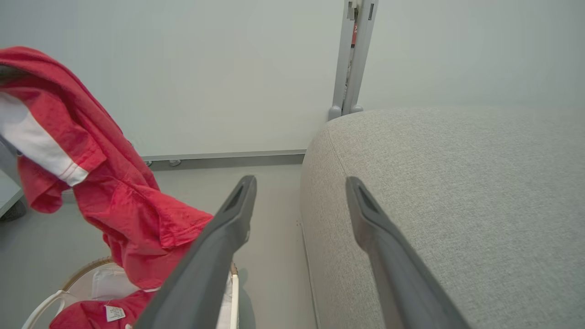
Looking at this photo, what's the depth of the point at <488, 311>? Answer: Looking through the camera, the point at <488, 311> is about 6.3 inches away.
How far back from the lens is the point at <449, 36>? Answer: The depth of the point at <449, 36> is 23.6 inches.
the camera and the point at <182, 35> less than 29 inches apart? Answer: Yes.
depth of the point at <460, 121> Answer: The depth of the point at <460, 121> is 14.3 inches.
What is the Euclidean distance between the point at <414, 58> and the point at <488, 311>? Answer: Measured point to point, the point at <414, 58> and the point at <488, 311> are 26.0 inches apart.
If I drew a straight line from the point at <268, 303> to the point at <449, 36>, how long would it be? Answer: The 3D distance between the point at <268, 303> and the point at <449, 36> comes to 32.4 inches.
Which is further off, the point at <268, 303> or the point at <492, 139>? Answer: Given the point at <268, 303> and the point at <492, 139>, the farther one from the lens is the point at <268, 303>.
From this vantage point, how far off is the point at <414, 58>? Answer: Looking through the camera, the point at <414, 58> is about 24.8 inches away.
